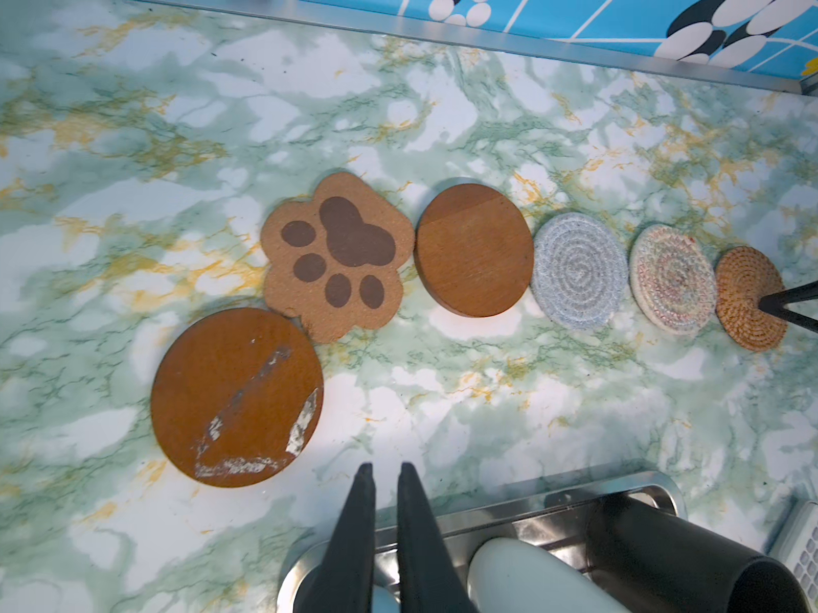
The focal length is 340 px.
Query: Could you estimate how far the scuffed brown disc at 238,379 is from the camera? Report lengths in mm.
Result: 237
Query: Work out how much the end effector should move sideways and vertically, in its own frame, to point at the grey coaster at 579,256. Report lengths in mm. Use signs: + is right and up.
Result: 188, -34
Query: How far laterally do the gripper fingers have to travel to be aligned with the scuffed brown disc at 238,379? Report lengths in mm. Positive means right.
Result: -97
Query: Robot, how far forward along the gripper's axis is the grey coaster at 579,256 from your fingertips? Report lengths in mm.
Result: 239
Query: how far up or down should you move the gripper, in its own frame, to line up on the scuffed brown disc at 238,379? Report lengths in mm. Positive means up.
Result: -72
